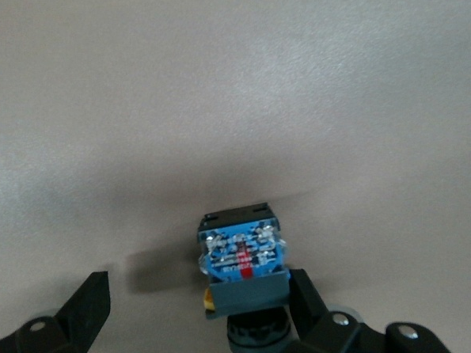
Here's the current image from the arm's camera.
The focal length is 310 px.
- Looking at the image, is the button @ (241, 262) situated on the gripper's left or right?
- Right.
